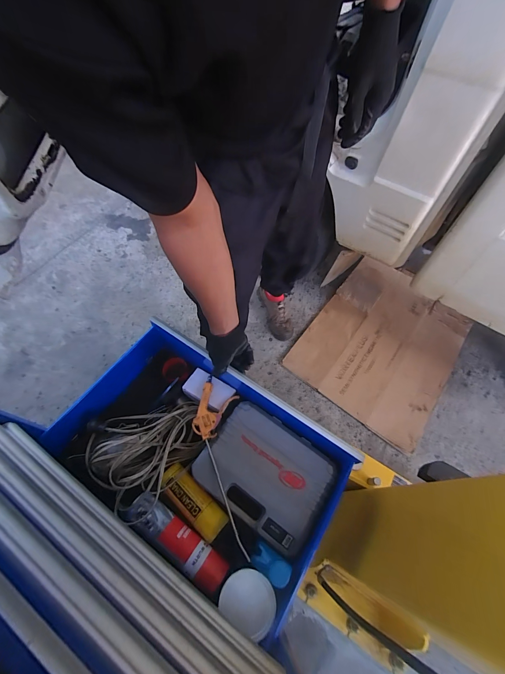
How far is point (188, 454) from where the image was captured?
677mm

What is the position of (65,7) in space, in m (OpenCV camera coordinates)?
(-0.090, -0.158, 0.139)

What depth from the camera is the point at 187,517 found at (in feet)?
1.922

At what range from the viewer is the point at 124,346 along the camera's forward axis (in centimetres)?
117.0

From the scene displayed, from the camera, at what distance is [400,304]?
1403 millimetres

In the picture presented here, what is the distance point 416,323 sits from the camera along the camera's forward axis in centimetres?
134.3

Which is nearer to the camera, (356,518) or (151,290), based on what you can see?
(356,518)

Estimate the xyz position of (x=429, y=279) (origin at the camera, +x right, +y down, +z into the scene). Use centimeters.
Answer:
(55.4, -18.1, 90.4)

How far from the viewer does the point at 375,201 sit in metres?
0.836

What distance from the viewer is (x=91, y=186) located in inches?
67.62

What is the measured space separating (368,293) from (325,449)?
99.8 cm

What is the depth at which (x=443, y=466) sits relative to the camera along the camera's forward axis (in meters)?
0.520

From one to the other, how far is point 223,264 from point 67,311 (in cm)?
111.7

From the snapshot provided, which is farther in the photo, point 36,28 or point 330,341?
point 330,341

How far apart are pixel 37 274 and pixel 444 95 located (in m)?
1.630

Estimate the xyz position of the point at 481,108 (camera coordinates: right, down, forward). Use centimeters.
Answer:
(45.2, -45.0, 57.1)

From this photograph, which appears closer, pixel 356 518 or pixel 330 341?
pixel 356 518

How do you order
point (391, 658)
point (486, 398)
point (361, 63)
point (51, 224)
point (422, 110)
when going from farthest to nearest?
point (51, 224) > point (486, 398) > point (391, 658) > point (422, 110) > point (361, 63)

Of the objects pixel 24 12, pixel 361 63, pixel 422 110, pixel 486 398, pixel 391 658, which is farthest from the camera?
pixel 486 398

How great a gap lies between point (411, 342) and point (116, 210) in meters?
1.702

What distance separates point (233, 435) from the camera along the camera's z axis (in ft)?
2.134

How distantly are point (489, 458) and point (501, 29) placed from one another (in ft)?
4.089

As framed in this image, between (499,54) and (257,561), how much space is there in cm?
99.6
